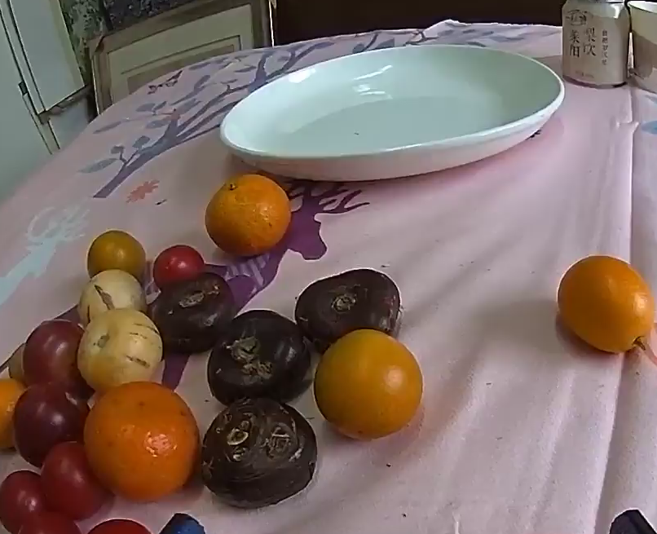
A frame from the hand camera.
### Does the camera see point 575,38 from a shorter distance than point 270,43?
yep

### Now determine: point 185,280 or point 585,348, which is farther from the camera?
point 185,280

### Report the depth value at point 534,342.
18.9 cm

